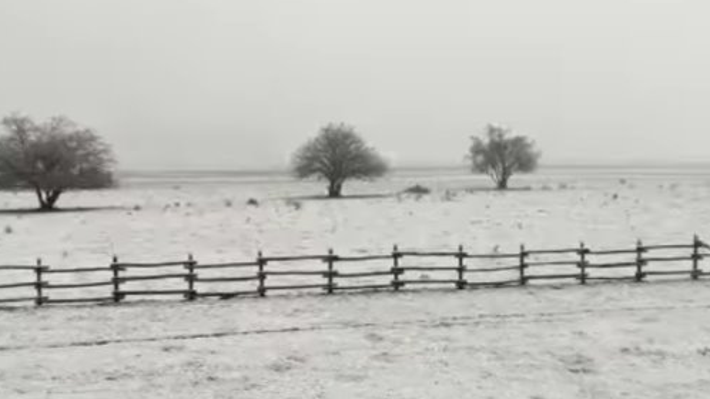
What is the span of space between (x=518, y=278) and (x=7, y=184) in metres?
40.4

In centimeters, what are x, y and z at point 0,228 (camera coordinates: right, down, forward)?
(-1850, 151, 3427)

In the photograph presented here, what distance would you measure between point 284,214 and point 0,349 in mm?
29254

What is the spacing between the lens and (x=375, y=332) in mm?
14535

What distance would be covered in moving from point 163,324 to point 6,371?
4.20 metres

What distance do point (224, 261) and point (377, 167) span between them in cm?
4174

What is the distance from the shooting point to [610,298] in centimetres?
1855

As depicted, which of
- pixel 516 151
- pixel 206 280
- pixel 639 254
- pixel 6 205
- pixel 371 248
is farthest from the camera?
pixel 516 151

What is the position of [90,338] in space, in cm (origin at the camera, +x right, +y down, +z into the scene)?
(-554, 291, 1379)

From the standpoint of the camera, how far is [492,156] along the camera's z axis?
77.3 metres

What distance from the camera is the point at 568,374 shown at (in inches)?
461

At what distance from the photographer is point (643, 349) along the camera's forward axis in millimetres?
13253

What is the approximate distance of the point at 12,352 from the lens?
12617 millimetres

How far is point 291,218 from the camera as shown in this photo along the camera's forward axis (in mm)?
39421

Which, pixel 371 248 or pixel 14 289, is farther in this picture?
pixel 371 248

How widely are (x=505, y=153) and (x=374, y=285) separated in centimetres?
5987

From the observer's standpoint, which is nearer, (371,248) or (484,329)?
(484,329)

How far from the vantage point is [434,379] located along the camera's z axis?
36.9 ft

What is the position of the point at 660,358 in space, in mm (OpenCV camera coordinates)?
(5571, 2913, 12668)

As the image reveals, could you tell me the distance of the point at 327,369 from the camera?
11.8 m

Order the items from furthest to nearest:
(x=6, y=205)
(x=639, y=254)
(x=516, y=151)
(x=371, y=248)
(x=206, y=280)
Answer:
1. (x=516, y=151)
2. (x=6, y=205)
3. (x=371, y=248)
4. (x=639, y=254)
5. (x=206, y=280)

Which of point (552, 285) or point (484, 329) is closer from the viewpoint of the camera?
point (484, 329)

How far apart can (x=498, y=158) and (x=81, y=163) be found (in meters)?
45.8
